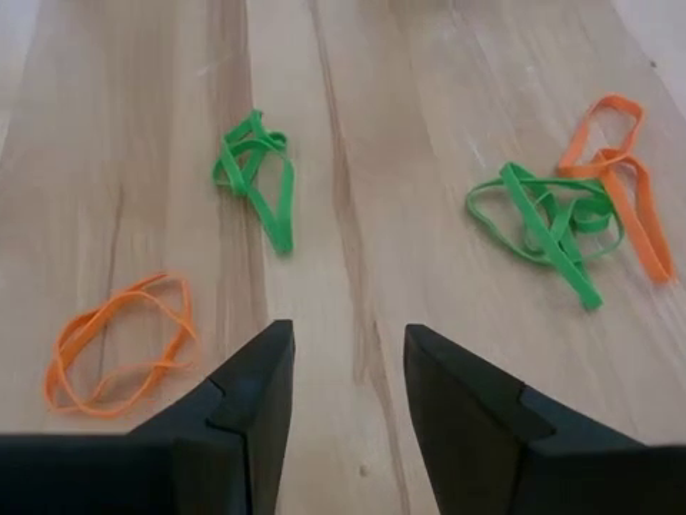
Quick one: depth of point (599, 229)?
(1) 0.223 m
(2) 0.054 m
(3) 0.110 m
Answer: (1)
Roughly how far is point (316, 133) from point (459, 165) in the actual scene?
(1) 0.146 m
(2) 0.077 m
Answer: (2)
I'm wondering how far point (83, 213) is from point (599, 229).
(1) 0.249 m
(2) 0.371 m
Answer: (1)
How much is the distance from point (29, 125) to point (215, 292)?
(1) 0.227 m
(2) 0.329 m
(3) 0.156 m
Answer: (3)
Find the depth of point (215, 292).
(1) 0.437 m
(2) 0.923 m
(3) 0.207 m
Answer: (3)
